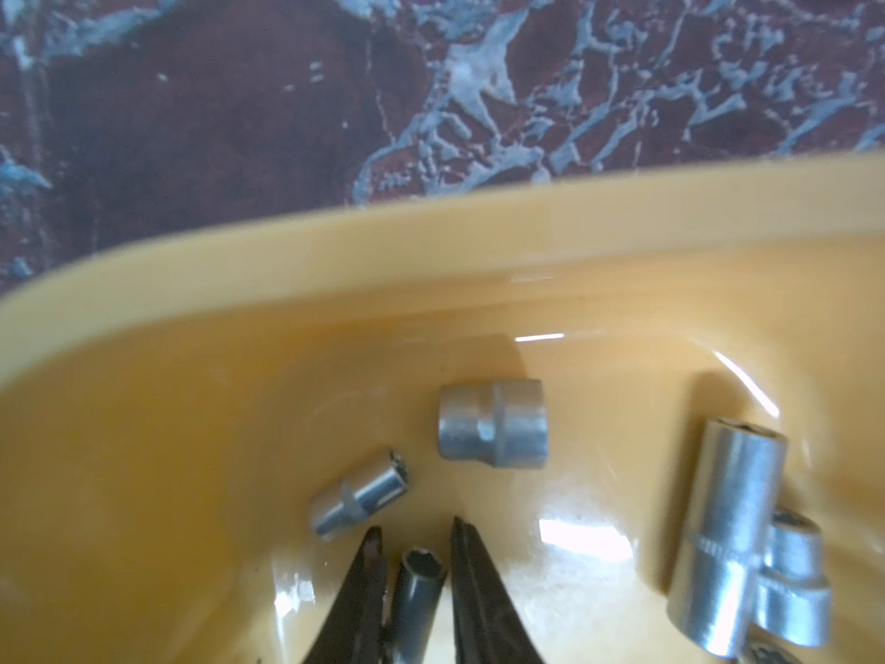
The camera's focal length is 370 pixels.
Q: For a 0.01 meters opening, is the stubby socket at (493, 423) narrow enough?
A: No.
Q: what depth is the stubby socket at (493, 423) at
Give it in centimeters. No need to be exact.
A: 8 centimeters.
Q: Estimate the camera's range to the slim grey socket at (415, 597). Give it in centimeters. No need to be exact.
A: 9 centimeters.
